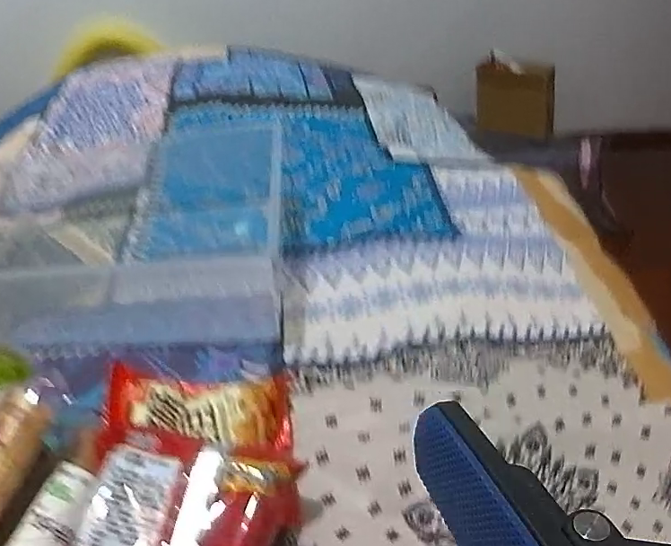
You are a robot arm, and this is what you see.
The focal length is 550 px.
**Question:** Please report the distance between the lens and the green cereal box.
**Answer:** Not in frame

